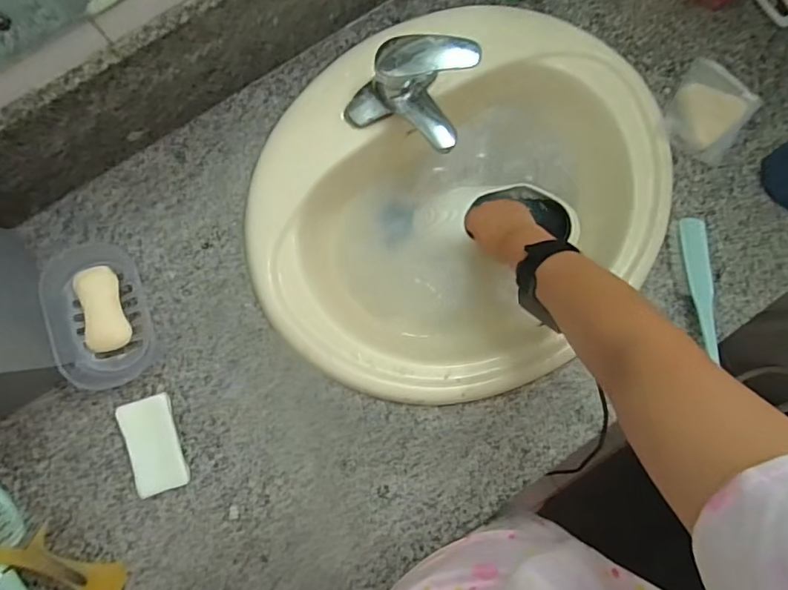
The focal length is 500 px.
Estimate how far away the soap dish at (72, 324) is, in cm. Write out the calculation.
Opposite edges: (80, 246), (116, 387)
Actual size ≈ 16.2 cm
Apparent size = sqrt((116 - 80)^2 + (387 - 246)^2) = 146 px
Distance = focal length * actual size / apparent size = 500 * 16.2 / 146 = 55.5 cm
